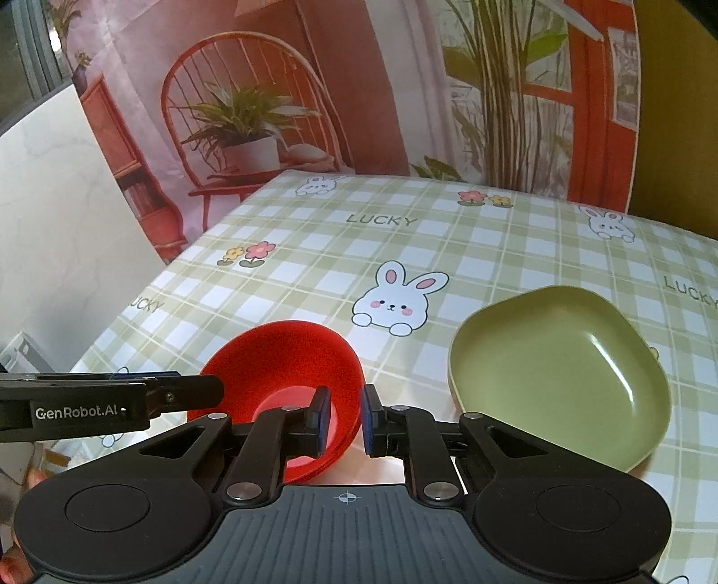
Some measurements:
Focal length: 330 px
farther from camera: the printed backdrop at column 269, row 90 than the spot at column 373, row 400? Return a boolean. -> True
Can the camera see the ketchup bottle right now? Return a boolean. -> False
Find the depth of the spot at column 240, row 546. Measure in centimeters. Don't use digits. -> Four centimetres.
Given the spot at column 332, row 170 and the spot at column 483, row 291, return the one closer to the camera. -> The spot at column 483, row 291.
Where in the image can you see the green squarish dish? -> column 560, row 359
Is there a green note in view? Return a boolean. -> False
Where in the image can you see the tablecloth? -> column 448, row 234
